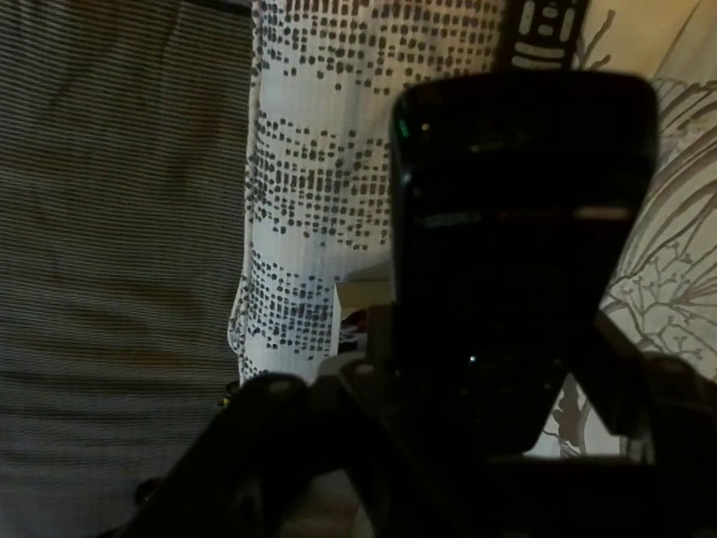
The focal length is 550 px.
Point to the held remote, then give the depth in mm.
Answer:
[517,224], 110 mm

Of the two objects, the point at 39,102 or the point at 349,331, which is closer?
the point at 349,331

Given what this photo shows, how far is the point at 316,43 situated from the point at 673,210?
0.246 metres

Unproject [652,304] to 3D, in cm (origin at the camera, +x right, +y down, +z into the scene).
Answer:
(16.9, 2.0, 30.7)

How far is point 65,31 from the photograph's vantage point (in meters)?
0.488

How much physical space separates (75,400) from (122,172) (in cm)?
30.4

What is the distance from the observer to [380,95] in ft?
1.237

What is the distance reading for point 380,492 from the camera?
0.104 meters

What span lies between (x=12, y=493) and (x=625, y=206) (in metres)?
0.873

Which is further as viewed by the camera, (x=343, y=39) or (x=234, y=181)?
(x=234, y=181)

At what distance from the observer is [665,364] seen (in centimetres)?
12.2

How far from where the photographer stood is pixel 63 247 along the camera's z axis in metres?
0.583

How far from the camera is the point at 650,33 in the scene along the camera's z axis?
33.7cm

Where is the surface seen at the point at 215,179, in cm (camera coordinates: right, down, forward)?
(-14.9, -9.4, 58.5)

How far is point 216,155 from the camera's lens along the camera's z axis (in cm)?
57.3

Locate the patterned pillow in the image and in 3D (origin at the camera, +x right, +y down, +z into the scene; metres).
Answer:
[323, 164], at (-0.025, -0.076, 0.402)

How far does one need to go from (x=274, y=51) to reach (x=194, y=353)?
419 millimetres

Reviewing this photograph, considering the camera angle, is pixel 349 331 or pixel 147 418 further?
pixel 147 418

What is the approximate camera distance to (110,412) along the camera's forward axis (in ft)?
2.309
